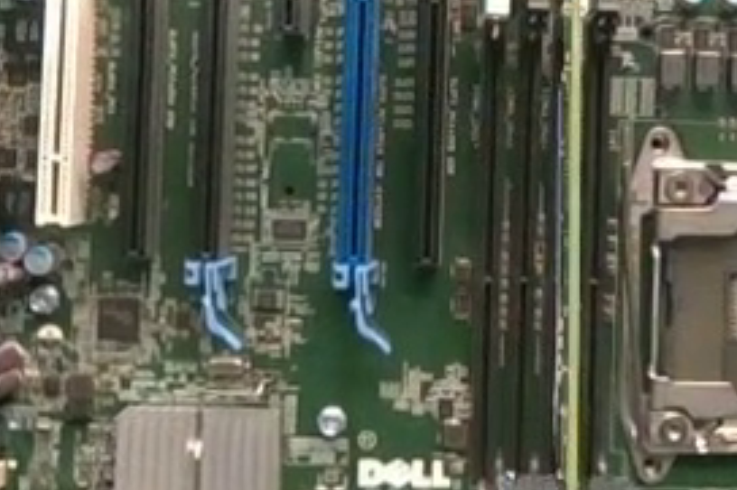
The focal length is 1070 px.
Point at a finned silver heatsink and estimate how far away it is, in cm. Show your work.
Position in the image: (199, 483)
Edge pixels: (115, 484), (277, 484)
Size in pixels = 277 - 115 = 162 px
Actual size ≈ 4.4 cm
Depth = focal length × actual size / size in pixels = 1070 × 4.4 / 162 = 29.1 cm
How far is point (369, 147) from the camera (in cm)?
30.6
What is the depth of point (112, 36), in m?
0.31
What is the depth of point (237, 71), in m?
0.31
